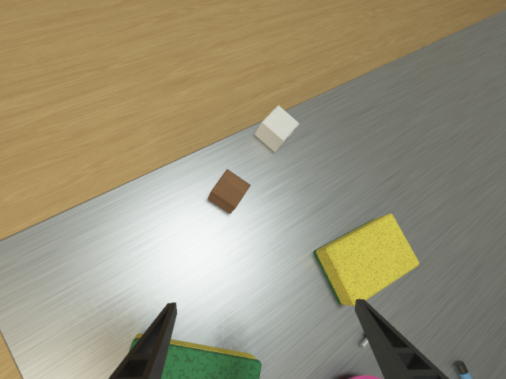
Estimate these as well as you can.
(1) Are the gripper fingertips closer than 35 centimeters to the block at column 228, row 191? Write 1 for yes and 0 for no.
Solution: 1
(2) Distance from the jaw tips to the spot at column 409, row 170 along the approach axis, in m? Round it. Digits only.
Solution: 0.28
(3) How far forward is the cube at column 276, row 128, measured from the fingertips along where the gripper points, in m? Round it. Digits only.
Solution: 0.23
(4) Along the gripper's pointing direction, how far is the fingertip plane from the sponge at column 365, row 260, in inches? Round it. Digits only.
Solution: 7
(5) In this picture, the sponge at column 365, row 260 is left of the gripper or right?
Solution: right
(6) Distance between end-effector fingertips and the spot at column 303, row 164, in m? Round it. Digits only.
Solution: 0.26
